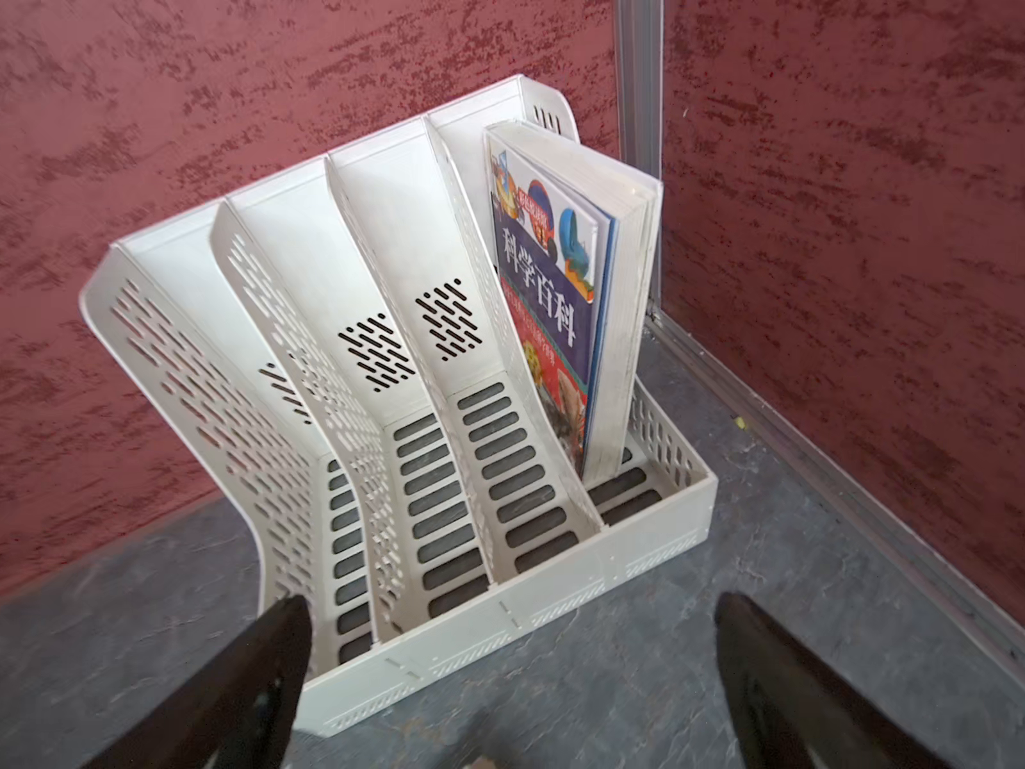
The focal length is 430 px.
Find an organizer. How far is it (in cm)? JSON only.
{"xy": [305, 322], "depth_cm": 37.8}
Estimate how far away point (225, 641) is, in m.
0.387
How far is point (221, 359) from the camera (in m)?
0.376
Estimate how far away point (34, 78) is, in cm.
28.6
